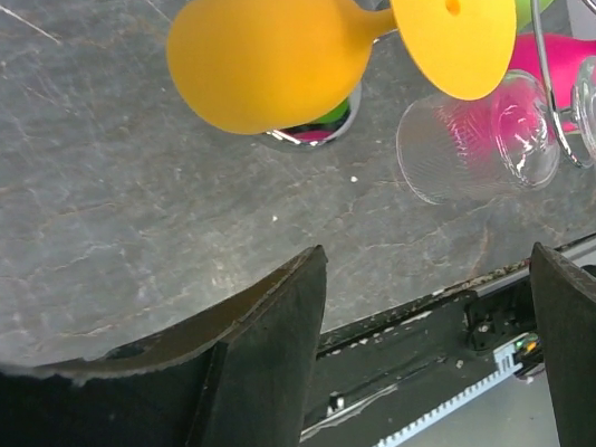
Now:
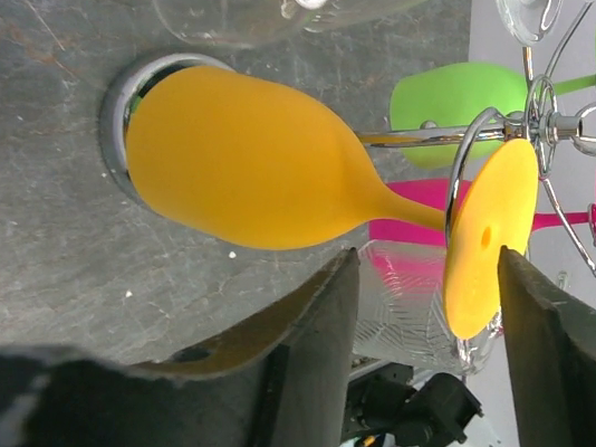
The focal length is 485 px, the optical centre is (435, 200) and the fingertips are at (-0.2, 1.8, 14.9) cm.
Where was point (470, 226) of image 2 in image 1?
out of view
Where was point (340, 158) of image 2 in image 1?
[334, 6]
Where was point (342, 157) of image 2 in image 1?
[335, 4]
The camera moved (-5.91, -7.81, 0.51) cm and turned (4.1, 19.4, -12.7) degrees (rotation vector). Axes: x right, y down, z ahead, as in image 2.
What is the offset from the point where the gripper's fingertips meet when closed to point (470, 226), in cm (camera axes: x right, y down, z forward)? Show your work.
In image 1: out of view, so can't triangulate
Depth ≈ 15.7 cm
Right of the camera = (x − centre x) × depth / focal length = (470 − 435) × 15.7 / 485 = 1.1 cm
Down from the camera = (y − centre y) × depth / focal length = (226 − 200) × 15.7 / 485 = 0.8 cm
From the fingertips = (right, down, depth) − fingertips = (1.1, 0.8, 15.7) − (-0.2, 1.8, 14.9) = (1.3, -1.0, 0.8) cm
Between the fingers? maybe
